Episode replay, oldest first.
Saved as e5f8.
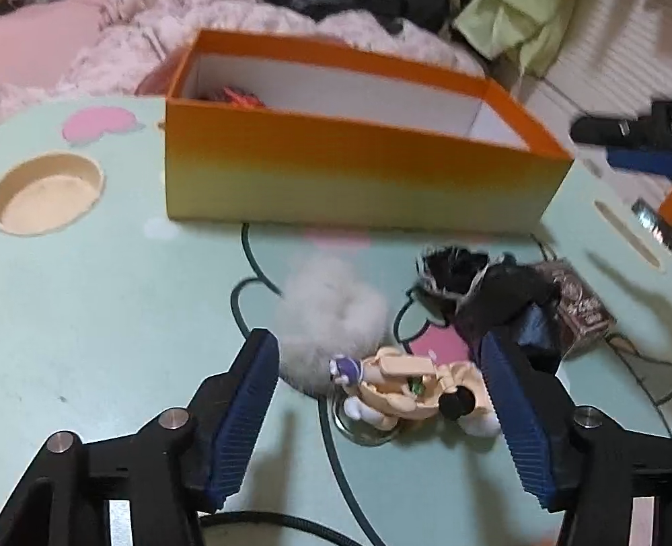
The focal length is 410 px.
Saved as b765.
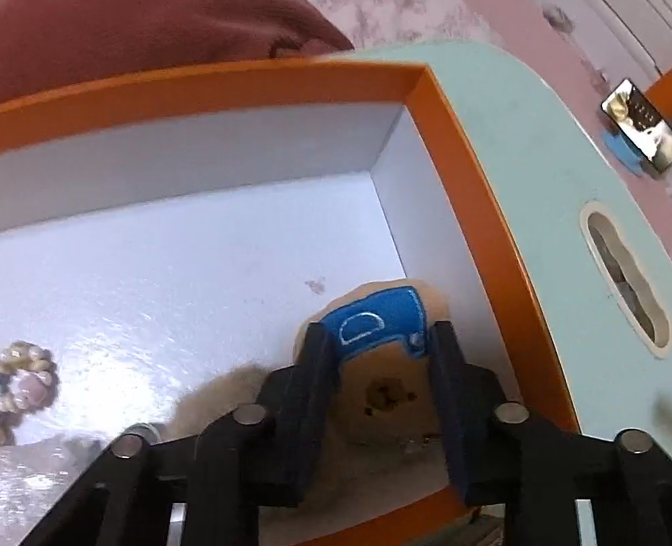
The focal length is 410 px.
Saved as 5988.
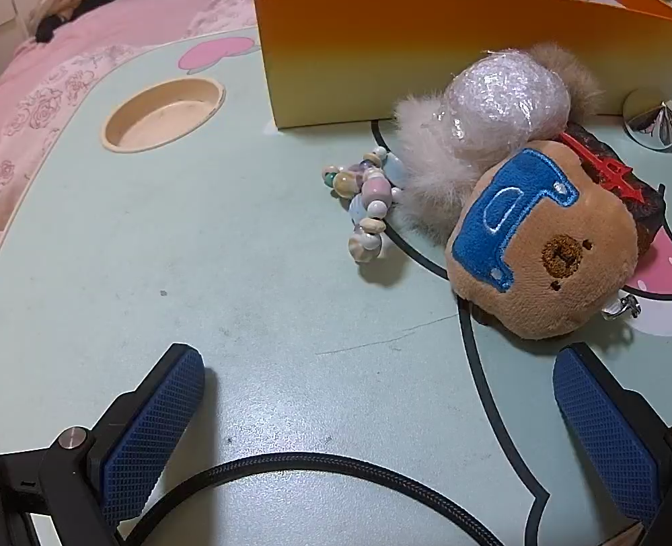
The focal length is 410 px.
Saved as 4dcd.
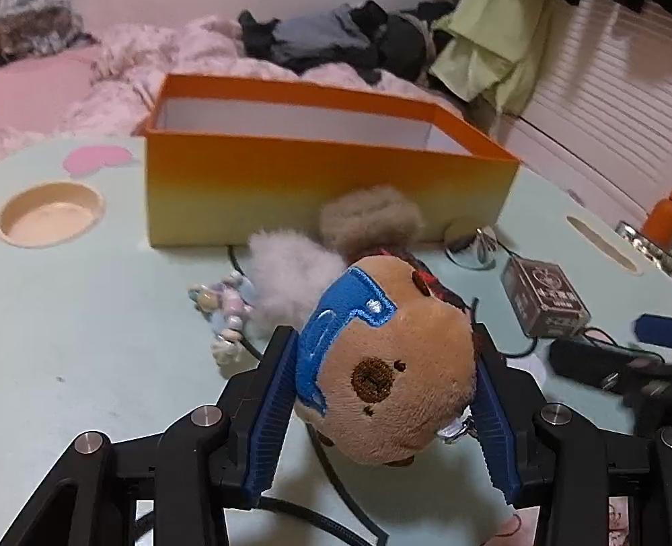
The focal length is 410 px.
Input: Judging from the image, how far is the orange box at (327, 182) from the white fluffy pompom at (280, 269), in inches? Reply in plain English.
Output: Measured in 3D, the distance from the orange box at (327, 182) to the white fluffy pompom at (280, 269) is 2.6 inches.
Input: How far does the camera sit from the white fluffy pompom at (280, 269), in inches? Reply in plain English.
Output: The white fluffy pompom at (280, 269) appears at a camera distance of 7.1 inches.
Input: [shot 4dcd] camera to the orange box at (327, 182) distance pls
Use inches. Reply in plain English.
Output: Seen from the camera, the orange box at (327, 182) lies at a depth of 8.7 inches.
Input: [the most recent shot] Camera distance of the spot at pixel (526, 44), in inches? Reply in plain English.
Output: From where the picture was taken, the spot at pixel (526, 44) is about 37.3 inches away.
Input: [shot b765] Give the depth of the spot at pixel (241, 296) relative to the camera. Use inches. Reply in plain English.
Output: The picture puts the spot at pixel (241, 296) at a depth of 6.0 inches.
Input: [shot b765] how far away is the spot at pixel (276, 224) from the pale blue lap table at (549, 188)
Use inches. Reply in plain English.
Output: The distance of the pale blue lap table at (549, 188) from the spot at pixel (276, 224) is about 6.0 inches.
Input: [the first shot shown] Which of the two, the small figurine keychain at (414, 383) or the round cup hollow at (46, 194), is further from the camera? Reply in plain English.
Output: Looking at the small figurine keychain at (414, 383) and the round cup hollow at (46, 194), the one further back is the round cup hollow.
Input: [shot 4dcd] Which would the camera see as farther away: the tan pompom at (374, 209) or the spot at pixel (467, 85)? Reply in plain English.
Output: Of the two, the tan pompom at (374, 209) and the spot at pixel (467, 85), the farther is the spot at pixel (467, 85).
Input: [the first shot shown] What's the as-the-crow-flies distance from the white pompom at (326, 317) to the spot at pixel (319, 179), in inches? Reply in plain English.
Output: Straight-line distance, the white pompom at (326, 317) to the spot at pixel (319, 179): 2.9 inches.
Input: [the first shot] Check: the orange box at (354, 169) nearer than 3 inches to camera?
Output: no
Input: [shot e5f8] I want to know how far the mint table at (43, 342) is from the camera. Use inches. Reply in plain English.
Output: The estimated depth of the mint table at (43, 342) from the camera is 5.6 inches.
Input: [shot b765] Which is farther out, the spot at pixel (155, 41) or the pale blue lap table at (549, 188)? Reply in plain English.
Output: Of the spot at pixel (155, 41) and the pale blue lap table at (549, 188), the more remote from the camera is the pale blue lap table at (549, 188).
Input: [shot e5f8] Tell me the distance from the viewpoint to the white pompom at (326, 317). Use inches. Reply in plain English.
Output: The camera sees the white pompom at (326, 317) at a depth of 6.1 inches.
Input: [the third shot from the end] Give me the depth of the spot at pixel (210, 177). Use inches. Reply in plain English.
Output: In camera coordinates, the spot at pixel (210, 177) has a depth of 6.0 inches.
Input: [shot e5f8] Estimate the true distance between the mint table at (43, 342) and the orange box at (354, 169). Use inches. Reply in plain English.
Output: The distance of the mint table at (43, 342) from the orange box at (354, 169) is about 6.5 inches.
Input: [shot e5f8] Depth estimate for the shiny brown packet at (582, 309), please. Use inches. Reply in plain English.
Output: The depth at the shiny brown packet at (582, 309) is 7.7 inches.
